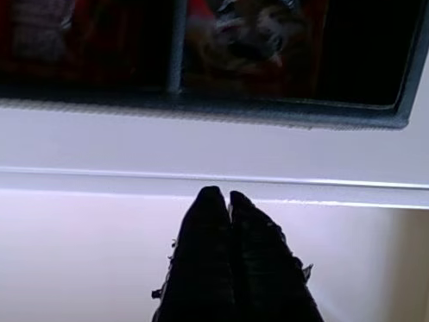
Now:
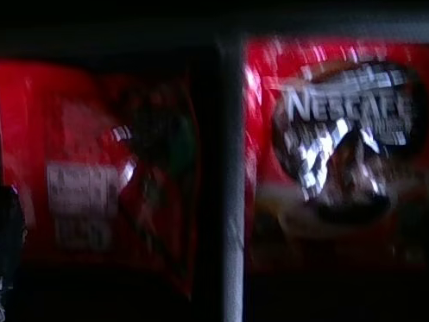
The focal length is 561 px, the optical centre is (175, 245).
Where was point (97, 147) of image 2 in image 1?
out of view
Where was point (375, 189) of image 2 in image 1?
[272, 33]
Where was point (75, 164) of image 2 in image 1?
out of view
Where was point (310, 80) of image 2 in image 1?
out of view
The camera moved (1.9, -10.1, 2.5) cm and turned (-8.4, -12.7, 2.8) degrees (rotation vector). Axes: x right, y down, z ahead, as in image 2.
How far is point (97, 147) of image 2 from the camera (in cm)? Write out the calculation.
In image 1: out of view, so can't triangulate
Depth by eye: about 16.9 cm
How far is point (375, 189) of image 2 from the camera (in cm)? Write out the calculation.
In image 1: (272, 33)
Lens distortion: small
Corrected for the turn = (272, 33) rotated by (8.4, 12.7, -2.8) degrees = (406, -95)
Disparity in y = -95 - 189 = -284 px
Pixels from centre = -95 - 245 = -340 px
Depth = (focal length * move down - pixels from centre * move ahead) / disparity = (561 * (-10.1) - (-340) * 2.5) / (-284) = (-5666.1 - (-850)) / (-284) = -4816.1 / (-284) = 17.0 cm
